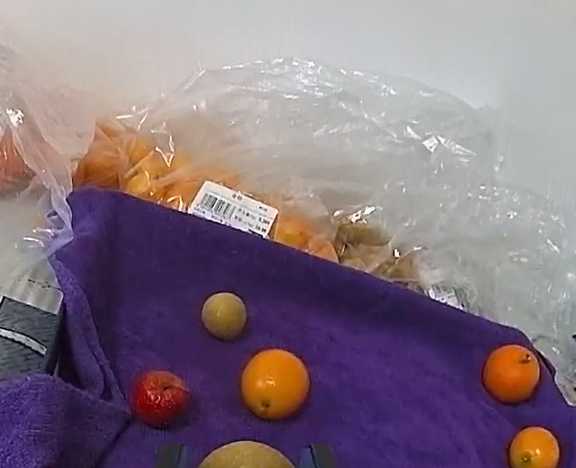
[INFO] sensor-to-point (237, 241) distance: 33 centimetres
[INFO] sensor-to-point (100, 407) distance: 19 centimetres
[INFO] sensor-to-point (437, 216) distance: 45 centimetres
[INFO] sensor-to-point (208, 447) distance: 21 centimetres
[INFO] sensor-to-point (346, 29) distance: 44 centimetres
